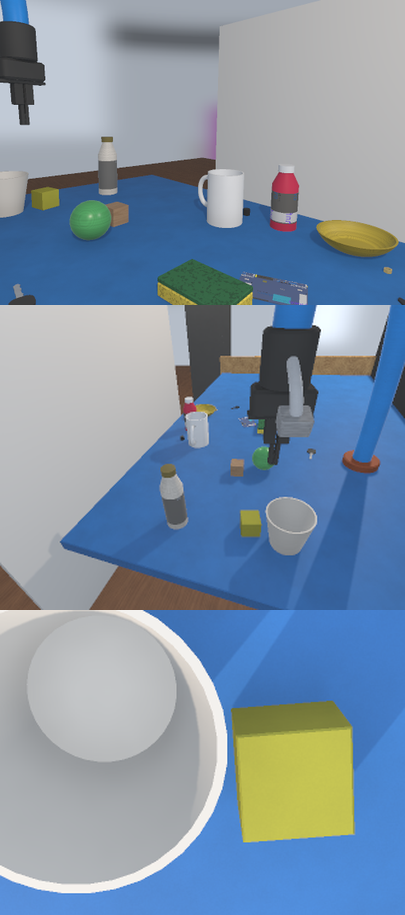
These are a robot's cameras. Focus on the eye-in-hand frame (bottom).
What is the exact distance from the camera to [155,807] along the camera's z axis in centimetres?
25.4

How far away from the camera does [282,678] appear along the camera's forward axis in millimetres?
293

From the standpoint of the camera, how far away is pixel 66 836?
0.25m

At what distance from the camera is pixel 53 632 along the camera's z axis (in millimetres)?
283

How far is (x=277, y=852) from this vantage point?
1.036ft

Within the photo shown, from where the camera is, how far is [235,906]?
0.32 metres

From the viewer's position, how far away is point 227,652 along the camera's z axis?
0.951ft
